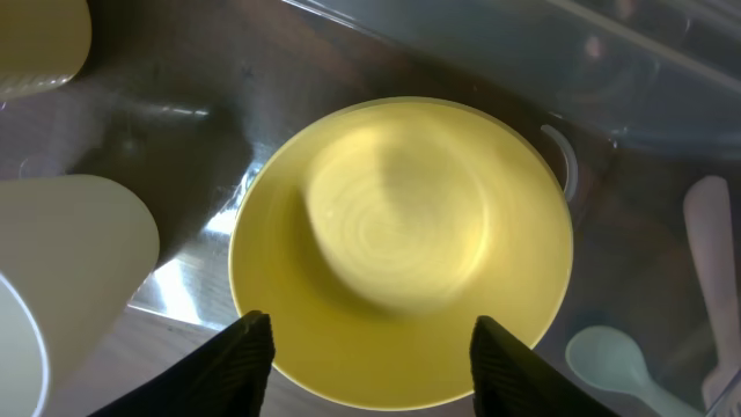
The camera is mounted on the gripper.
Is the fingertip distance to the white utensil handle located at x=706, y=200 shorter than 40 centimetres? Answer: yes
